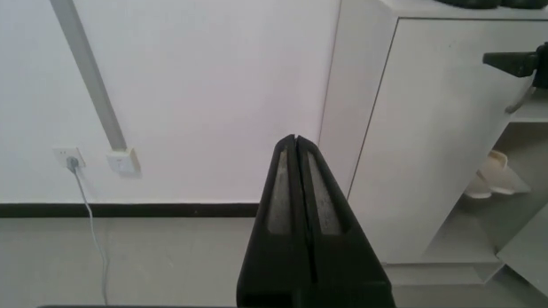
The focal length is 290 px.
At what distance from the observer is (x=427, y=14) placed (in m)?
0.286

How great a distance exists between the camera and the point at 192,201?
72.0 cm

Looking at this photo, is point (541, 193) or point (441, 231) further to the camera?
point (441, 231)

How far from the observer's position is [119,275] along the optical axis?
0.644 metres

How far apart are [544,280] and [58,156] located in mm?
1003

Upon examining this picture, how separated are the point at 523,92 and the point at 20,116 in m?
0.832

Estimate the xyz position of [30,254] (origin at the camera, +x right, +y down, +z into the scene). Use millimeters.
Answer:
(-576, 237, 665)

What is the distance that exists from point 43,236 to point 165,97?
0.496m

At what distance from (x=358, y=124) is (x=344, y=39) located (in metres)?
0.148

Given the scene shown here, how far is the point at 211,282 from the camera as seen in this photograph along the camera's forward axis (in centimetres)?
64.7

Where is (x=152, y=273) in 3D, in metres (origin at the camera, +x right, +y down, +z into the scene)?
(-0.279, 0.275, 0.653)

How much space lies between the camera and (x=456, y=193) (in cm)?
46.6

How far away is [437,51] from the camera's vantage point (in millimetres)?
311

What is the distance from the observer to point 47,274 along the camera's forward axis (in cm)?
63.7

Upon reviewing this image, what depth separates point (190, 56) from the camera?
0.512 m

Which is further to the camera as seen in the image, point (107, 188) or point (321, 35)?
point (107, 188)

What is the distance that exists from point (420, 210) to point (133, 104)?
56.2 cm

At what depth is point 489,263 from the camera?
61.7 centimetres

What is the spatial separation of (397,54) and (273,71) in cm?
26.8

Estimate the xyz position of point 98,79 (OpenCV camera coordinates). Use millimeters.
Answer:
(-319, -136, 519)

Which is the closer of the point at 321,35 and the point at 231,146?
the point at 321,35
